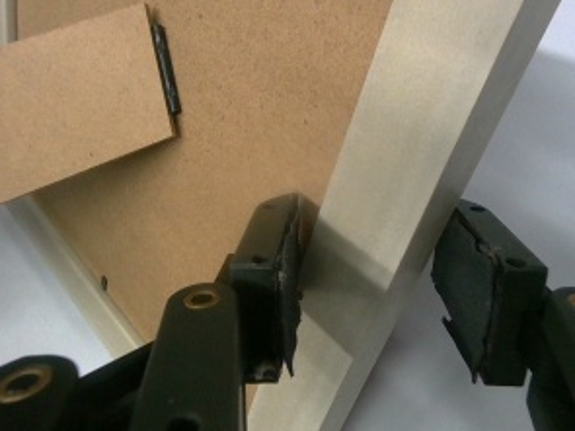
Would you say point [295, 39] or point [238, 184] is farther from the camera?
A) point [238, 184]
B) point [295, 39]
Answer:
A)
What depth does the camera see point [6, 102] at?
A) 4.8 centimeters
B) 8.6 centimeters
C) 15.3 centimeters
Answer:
C)
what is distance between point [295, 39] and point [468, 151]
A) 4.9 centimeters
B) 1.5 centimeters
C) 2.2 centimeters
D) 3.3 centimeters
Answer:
A)
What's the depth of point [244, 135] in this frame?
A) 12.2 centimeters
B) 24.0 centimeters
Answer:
A)
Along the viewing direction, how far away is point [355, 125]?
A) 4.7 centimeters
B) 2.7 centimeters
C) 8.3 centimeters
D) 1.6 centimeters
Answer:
C)
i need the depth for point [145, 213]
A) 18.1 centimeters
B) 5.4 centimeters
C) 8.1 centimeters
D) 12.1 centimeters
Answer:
A)
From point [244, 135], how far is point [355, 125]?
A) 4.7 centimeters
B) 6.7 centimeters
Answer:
A)
